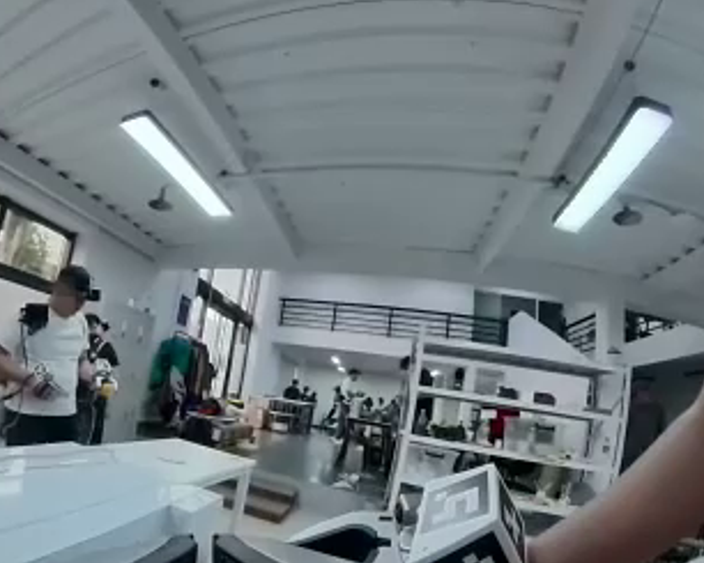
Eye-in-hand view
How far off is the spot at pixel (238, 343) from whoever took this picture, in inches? 185.1 inches.
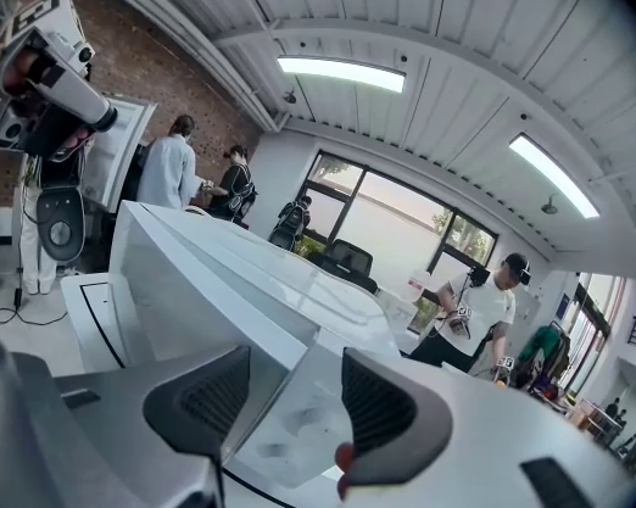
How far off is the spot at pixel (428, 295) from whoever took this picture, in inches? 122.0 inches.
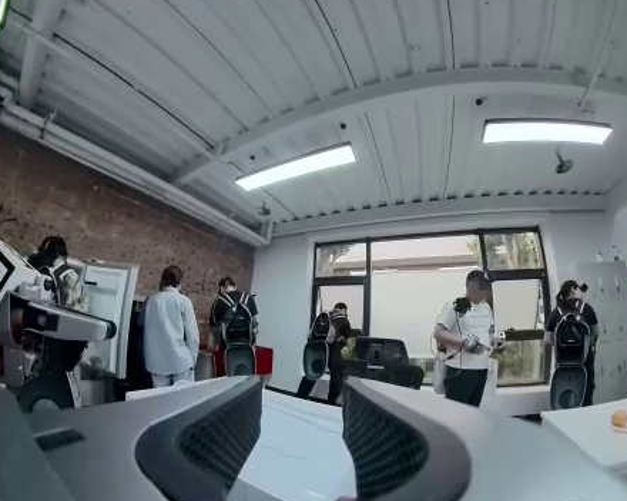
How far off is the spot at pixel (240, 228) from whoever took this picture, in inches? 125.1 inches.
